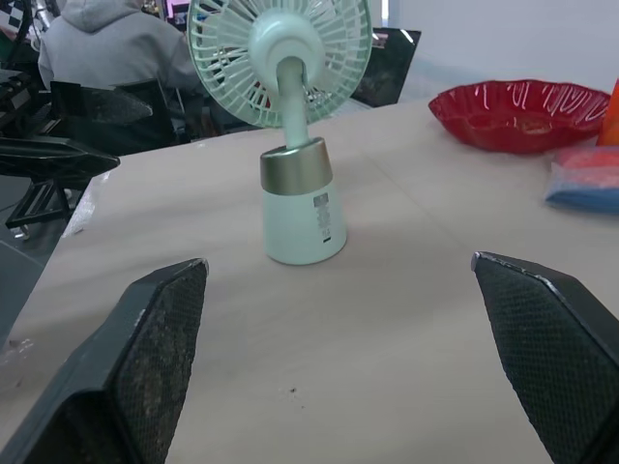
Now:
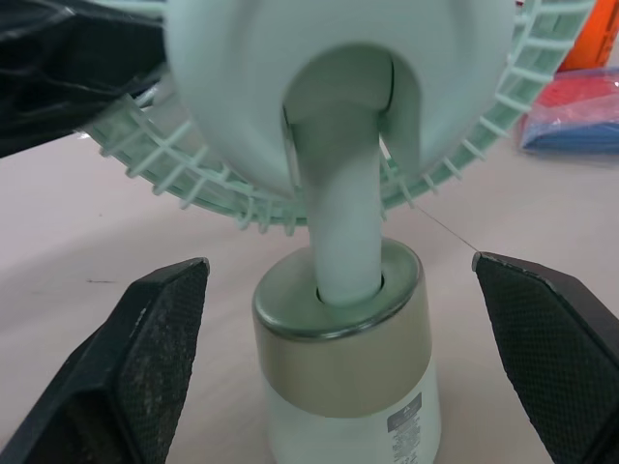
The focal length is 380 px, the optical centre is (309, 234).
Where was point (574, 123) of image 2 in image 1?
[590, 185]
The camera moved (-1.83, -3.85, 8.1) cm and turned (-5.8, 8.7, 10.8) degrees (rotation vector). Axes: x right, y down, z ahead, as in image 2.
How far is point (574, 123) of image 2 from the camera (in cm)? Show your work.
In image 1: (590, 185)
Lens distortion: small
Corrected for the turn = (590, 185) rotated by (5.8, -8.7, -10.8) degrees = (499, 108)
Shift in x = 499 - 574 = -75 px
Pixels from centre = 499 - 309 = 190 px
Depth = (focal length * move right - pixels from centre * move ahead) / shift = (380 * (-1.83) - 190 * 8.1) / (-75) = (-695.4 - 1539) / (-75) = -2234.4 / (-75) = 29.8 cm
